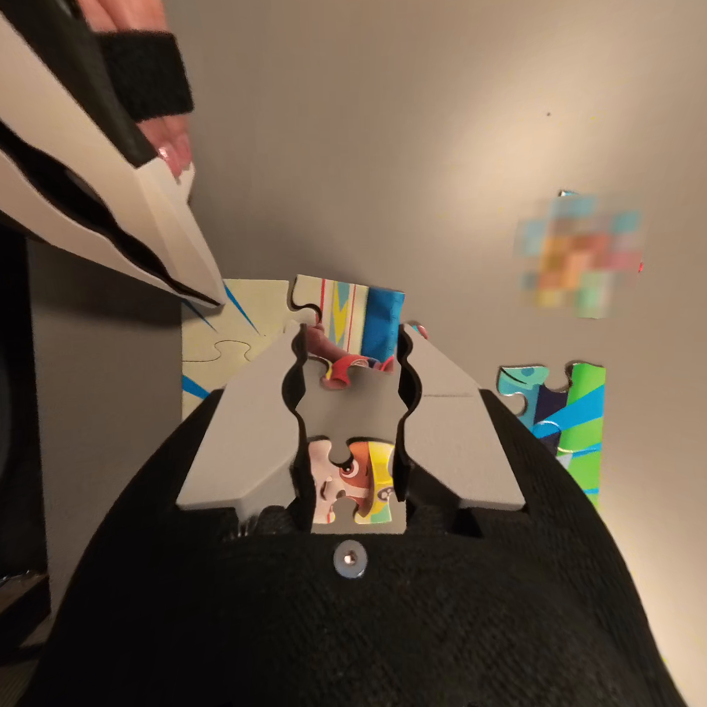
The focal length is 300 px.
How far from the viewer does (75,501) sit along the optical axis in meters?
0.16

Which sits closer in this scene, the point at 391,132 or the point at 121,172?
the point at 121,172

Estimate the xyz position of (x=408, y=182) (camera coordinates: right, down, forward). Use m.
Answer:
(0.030, -0.091, 0.159)

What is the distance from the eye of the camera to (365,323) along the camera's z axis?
16.2 centimetres

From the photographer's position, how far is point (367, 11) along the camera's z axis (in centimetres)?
15.4

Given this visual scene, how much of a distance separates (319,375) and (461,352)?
8.0cm

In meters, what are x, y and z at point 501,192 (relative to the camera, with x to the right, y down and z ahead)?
(0.080, -0.087, 0.160)

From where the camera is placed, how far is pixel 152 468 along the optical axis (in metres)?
0.07

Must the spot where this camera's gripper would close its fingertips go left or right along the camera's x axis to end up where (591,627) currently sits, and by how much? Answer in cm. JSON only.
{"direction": "right", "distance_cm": 3.6}

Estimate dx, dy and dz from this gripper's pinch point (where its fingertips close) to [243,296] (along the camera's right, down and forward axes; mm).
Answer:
(-59, -17, 7)

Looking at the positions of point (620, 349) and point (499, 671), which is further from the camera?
point (620, 349)

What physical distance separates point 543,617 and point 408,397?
68 millimetres

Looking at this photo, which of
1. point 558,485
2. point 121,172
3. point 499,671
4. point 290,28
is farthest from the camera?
point 290,28

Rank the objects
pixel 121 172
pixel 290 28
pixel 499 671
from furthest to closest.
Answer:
pixel 290 28
pixel 121 172
pixel 499 671

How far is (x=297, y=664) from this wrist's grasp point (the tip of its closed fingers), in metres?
0.13

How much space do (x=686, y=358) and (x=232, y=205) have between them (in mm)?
264

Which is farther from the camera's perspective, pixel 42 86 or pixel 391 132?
pixel 391 132

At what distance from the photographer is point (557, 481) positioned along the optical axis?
0.07m

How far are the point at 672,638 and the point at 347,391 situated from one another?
0.791 ft

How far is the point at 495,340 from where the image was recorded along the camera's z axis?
16.4cm

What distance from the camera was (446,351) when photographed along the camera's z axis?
16.4 cm

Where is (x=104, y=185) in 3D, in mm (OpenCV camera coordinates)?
(-85, -58, 101)

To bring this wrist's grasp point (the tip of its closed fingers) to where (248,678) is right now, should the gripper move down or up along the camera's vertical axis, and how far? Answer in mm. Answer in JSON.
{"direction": "down", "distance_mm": 56}

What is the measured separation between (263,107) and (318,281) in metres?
0.09

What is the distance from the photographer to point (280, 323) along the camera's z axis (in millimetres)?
161

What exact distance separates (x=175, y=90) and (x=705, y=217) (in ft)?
0.87

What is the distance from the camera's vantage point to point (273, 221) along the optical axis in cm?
15.9
